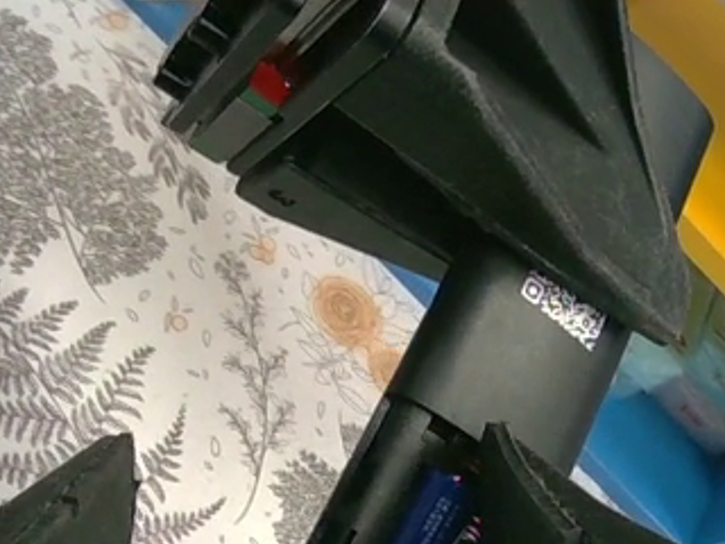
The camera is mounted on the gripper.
In this picture, how far from the camera is the spot at pixel (x=479, y=14)?
Options: 10.7 in | 5.6 in
5.6 in
please estimate depth for the spot at pixel (x=553, y=277)
Options: 6.2 in | 14.2 in | 9.4 in | 4.1 in
6.2 in
please estimate depth for the spot at pixel (x=87, y=245)
Options: 26.2 in | 15.2 in
15.2 in
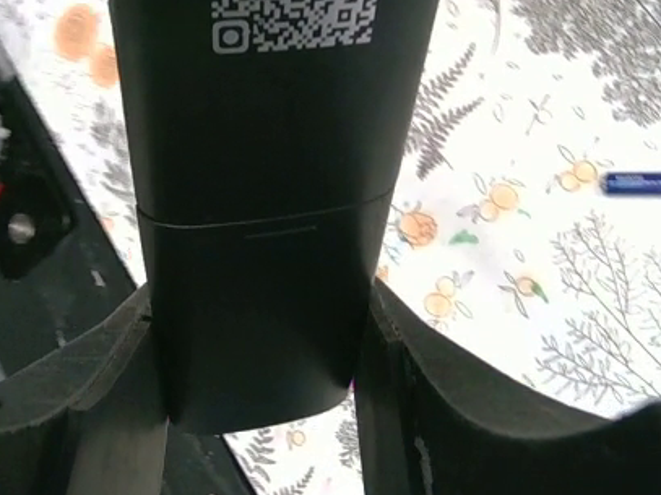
In this picture, how far from the camera is the spot at pixel (x=215, y=323)?
Options: 4.1 in | 11.9 in | 7.0 in
4.1 in
please estimate depth for the spot at pixel (x=328, y=477)
Options: 56.2 in | 27.2 in | 6.4 in | 13.2 in
13.2 in
please estimate depth for the spot at pixel (x=587, y=193)
Options: 3.7 in | 11.7 in | 6.6 in | 20.9 in
11.7 in
